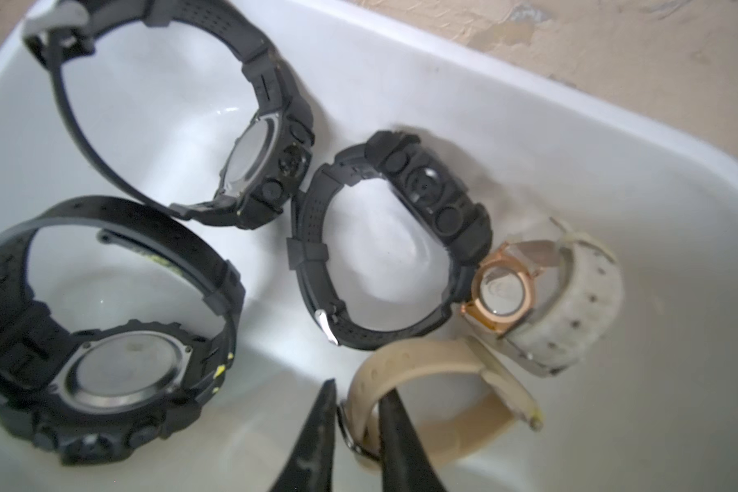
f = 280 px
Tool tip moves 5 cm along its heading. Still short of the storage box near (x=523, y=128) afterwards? no
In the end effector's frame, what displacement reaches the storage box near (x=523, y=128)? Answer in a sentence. Using the gripper's own axes, the move from the fingertips to the storage box near (x=523, y=128) is 2.0 in to the right, 3.1 in up and 1.2 in forward.
